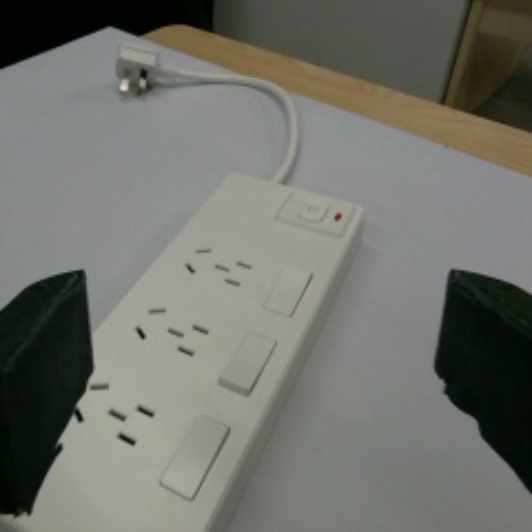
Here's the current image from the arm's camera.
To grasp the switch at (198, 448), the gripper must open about 1.4 cm.
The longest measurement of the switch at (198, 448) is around 2.7 cm.
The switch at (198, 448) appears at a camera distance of 17.5 cm.
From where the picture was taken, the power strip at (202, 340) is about 20.9 cm away.
